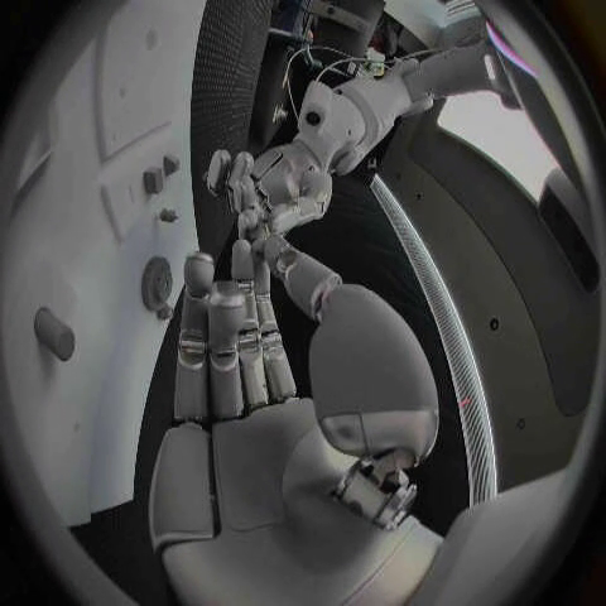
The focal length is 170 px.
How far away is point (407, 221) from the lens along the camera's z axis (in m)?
1.943

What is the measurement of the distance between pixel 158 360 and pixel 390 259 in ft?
5.730

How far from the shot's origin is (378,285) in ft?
4.168

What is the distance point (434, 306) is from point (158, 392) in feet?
6.387

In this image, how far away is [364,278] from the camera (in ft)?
4.134

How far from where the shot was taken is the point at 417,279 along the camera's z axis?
1.578 m

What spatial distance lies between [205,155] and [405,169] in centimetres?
286.3

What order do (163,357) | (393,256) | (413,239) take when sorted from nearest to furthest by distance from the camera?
(163,357), (393,256), (413,239)

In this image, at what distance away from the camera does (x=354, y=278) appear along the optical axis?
1.197 metres

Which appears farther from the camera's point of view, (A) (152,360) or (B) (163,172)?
(A) (152,360)

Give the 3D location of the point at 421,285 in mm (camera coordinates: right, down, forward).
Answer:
(1323, -142, 1547)

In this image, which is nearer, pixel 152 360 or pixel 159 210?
pixel 159 210

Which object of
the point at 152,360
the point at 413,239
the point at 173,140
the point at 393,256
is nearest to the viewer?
the point at 173,140

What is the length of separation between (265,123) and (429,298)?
1943mm

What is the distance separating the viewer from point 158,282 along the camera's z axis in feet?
0.566

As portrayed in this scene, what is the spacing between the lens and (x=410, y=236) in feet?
6.024

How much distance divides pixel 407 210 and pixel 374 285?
1606 millimetres

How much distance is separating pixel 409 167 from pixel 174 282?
2918 millimetres

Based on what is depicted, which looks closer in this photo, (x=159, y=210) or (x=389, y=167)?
(x=159, y=210)

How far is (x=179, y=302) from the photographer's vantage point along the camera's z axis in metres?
0.278

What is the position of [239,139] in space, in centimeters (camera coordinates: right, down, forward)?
(-17.9, -39.3, 40.1)

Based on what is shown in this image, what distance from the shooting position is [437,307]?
1316 mm

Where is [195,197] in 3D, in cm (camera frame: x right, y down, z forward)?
(-19.2, -15.5, 25.5)
